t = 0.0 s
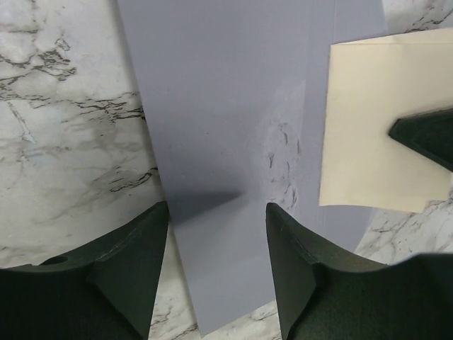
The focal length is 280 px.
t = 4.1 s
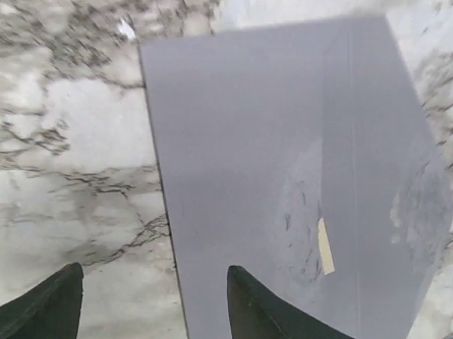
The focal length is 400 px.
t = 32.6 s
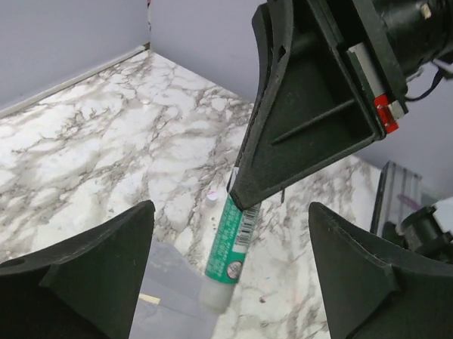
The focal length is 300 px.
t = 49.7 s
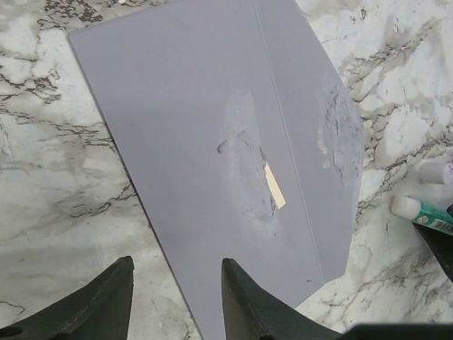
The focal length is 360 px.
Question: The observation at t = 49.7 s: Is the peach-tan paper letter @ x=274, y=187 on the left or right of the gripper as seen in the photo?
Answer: right

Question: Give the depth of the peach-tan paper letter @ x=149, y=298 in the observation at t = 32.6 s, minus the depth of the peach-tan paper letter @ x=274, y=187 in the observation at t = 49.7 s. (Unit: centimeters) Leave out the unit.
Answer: 16.3

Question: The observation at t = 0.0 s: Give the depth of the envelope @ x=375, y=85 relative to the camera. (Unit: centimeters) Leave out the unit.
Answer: 16.5

